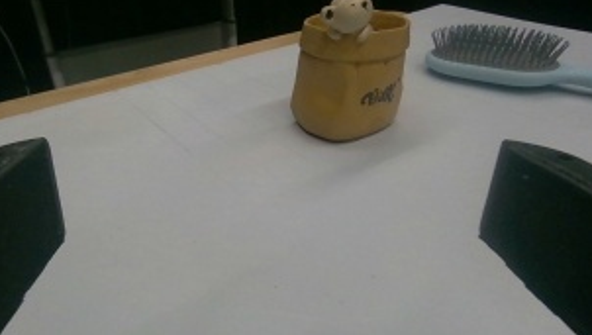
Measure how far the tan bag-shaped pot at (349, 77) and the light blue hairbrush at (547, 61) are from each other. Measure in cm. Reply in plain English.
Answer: Just about 21.7 centimetres.
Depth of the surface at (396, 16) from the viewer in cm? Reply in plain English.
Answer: 32.6 centimetres.
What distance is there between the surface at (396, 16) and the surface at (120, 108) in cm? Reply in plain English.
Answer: About 24.1 centimetres, straight-line.
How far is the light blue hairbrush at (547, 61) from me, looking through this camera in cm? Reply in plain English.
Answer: I'd say 40.2 centimetres.
